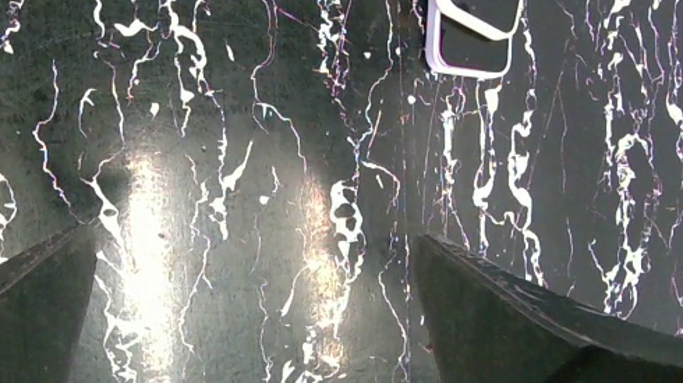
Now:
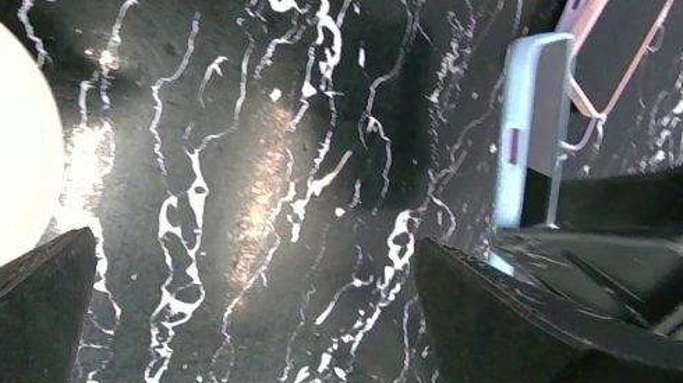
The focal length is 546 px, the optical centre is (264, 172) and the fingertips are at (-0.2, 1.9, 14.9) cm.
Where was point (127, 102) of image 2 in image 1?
[13, 151]
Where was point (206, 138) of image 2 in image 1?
[100, 164]
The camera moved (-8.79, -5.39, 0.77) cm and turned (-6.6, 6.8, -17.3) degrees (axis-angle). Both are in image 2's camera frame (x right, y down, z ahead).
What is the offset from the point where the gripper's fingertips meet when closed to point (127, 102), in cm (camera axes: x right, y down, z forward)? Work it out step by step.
Match in image 1: (13, 151)
Lens distortion: small
Corrected for the turn = (13, 151) rotated by (6.6, -6.8, 17.3) degrees = (-46, -6)
Parallax in x = -46 - 127 = -173 px
Pixels from centre = -46 - 264 = -310 px
Depth = (focal length · move right - pixels from centre · move ahead) / parallax = (546 · (-8.79) - (-310) · 0.77) / (-173) = (-4799.34 - (-238.7)) / (-173) = -4560.64 / (-173) = 26.4 cm
Right of the camera = (x - centre x) · depth / focal length = (127 - 264) · 26.4 / 546 = -6.6 cm
Down from the camera = (y - centre y) · depth / focal length = (102 - 172) · 26.4 / 546 = -3.4 cm
Offset = (right, down, depth) - fingertips = (-6.6, -3.4, 26.4) - (-0.2, 1.9, 14.9) = (-6.4, -5.3, 11.5) cm
Is that point where the fingertips would close? no
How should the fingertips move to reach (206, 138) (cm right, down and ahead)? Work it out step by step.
Match in image 1: (100, 164)
Lens distortion: small
Corrected for the turn = (100, 164) rotated by (6.6, -6.8, 17.3) degrees = (45, 38)
Parallax in x = 45 - 206 = -161 px
Pixels from centre = 45 - 264 = -219 px
Depth = (focal length · move right - pixels from centre · move ahead) / parallax = (546 · (-8.79) - (-219) · 0.77) / (-161) = (-4799.34 - (-168.63)) / (-161) = -4630.71 / (-161) = 28.8 cm
Right of the camera = (x - centre x) · depth / focal length = (206 - 264) · 28.8 / 546 = -3.1 cm
Down from the camera = (y - centre y) · depth / focal length = (138 - 172) · 28.8 / 546 = -1.8 cm
Offset = (right, down, depth) - fingertips = (-3.1, -1.8, 28.8) - (-0.2, 1.9, 14.9) = (-2.9, -3.7, 13.9) cm
Is that point where the fingertips would close? no
